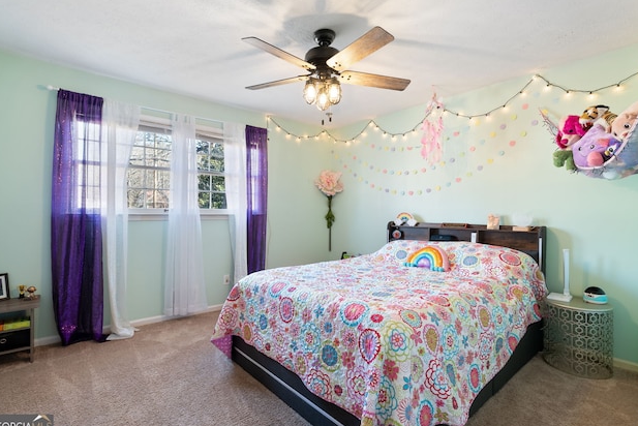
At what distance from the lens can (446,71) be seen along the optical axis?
289 centimetres

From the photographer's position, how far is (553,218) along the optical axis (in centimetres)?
277

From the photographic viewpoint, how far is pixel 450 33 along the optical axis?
7.41 feet

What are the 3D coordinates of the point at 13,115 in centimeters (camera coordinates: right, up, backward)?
(-261, 83, -264)

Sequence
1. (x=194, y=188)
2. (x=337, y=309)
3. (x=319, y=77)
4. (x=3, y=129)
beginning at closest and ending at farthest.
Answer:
(x=337, y=309)
(x=319, y=77)
(x=3, y=129)
(x=194, y=188)

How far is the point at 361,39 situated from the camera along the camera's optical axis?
174 centimetres

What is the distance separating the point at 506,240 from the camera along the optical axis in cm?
302

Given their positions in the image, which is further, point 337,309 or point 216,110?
point 216,110

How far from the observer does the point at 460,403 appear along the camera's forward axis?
4.90 feet

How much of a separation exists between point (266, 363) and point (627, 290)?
2.86 m

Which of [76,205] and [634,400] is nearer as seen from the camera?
[634,400]

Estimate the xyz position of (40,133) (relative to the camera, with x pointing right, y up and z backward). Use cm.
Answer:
(-248, 70, -275)

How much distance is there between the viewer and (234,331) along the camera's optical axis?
244 centimetres

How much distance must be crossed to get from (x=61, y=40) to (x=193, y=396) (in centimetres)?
284

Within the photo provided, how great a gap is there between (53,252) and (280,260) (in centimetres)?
247

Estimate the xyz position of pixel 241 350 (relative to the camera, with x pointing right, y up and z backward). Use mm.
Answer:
(-609, -1077, -2407)

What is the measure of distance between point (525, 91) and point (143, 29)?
3.32 m

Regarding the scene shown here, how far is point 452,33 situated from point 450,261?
1850mm

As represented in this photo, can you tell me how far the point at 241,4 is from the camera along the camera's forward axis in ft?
6.38

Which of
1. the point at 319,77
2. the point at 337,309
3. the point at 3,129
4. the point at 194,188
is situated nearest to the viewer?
the point at 337,309

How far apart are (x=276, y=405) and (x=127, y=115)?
9.88ft

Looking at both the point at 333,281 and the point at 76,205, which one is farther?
the point at 76,205

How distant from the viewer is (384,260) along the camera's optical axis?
129 inches
